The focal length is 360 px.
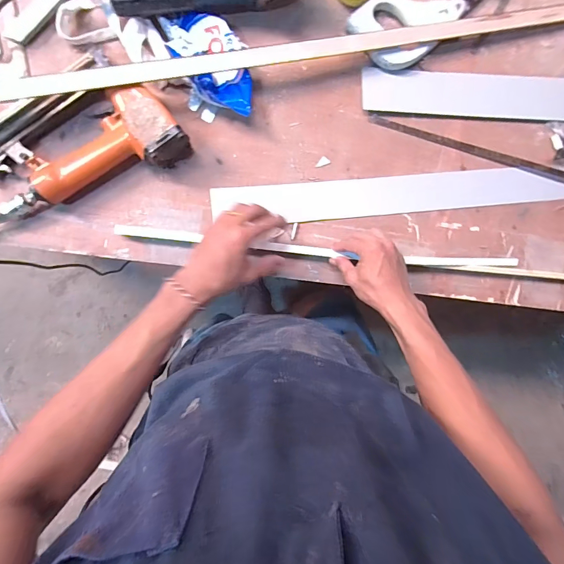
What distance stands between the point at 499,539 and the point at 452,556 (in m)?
0.046

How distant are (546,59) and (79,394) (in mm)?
777

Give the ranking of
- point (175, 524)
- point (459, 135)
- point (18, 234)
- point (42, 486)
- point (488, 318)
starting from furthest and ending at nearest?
point (488, 318), point (459, 135), point (18, 234), point (42, 486), point (175, 524)

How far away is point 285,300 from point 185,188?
910 mm

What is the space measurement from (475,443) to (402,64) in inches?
19.74

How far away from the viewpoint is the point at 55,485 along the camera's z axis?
314 millimetres

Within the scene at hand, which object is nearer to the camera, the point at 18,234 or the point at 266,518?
the point at 266,518

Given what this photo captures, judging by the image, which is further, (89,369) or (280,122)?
(280,122)

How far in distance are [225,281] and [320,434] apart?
206 millimetres

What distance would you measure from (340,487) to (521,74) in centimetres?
65.1

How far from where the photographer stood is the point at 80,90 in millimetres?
472

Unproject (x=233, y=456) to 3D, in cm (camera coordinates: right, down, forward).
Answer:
(-3.3, 11.8, 25.0)

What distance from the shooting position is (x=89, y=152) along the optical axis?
0.459 meters

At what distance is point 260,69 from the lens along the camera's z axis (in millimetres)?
505

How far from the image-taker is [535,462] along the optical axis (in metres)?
1.556

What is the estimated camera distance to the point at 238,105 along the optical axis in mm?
478

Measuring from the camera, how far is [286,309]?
139.2 centimetres

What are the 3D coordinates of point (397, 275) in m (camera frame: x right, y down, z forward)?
(0.143, -0.009, 0.444)

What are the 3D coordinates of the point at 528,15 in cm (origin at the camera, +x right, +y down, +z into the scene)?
(36.5, -39.5, 51.6)

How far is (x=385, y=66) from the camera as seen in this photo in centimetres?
51.2

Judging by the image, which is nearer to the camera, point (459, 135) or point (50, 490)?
point (50, 490)

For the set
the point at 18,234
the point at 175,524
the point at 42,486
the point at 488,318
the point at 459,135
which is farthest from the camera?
the point at 488,318

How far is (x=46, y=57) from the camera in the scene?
0.474 m
